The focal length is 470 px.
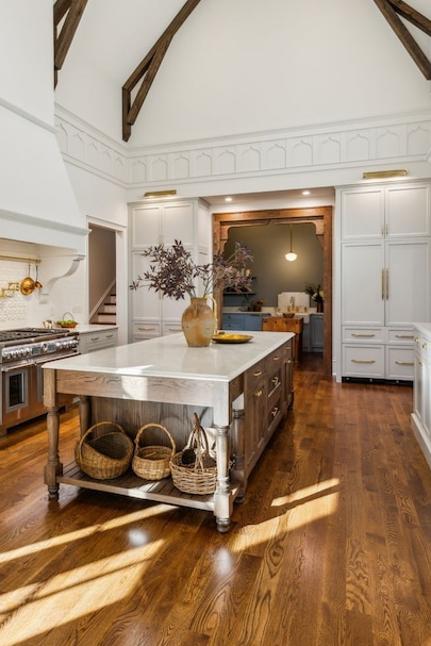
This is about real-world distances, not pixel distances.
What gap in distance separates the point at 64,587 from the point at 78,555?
0.78ft

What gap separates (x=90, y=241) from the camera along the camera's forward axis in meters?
9.00

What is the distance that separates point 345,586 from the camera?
2.01m

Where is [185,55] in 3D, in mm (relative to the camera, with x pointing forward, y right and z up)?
(7038, -472, 4192)

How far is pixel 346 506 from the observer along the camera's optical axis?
2.76m

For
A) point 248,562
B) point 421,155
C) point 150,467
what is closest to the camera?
point 248,562

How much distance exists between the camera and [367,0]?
243 inches

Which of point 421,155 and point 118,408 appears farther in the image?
point 421,155

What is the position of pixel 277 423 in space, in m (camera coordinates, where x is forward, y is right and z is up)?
(3.90, 0.49, -0.80)

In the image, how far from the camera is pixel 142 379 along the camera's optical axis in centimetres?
248

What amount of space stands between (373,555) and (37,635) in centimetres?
147

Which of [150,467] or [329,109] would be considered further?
[329,109]

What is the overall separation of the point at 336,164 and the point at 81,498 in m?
5.62

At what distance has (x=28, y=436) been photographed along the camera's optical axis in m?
4.02

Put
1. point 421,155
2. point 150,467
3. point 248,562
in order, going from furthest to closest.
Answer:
point 421,155, point 150,467, point 248,562

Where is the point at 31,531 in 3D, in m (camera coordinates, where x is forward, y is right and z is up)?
(2.39, -0.94, -1.05)

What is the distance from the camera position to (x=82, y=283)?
6.24 metres

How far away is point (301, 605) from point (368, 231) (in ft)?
18.1

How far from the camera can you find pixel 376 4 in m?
6.07

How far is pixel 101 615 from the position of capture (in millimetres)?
1784

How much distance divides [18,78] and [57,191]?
3.67ft

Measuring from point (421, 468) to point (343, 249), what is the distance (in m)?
3.96

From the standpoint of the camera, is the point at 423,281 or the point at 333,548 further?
the point at 423,281
